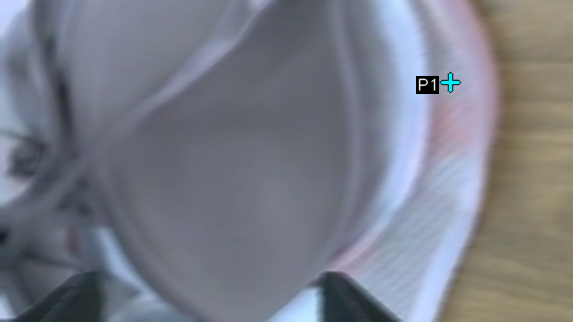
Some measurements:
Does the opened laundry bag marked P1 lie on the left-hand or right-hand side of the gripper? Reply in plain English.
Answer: Going by the photo, right.
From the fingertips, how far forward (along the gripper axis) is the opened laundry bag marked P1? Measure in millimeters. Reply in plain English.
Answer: That'd be 74 millimetres.
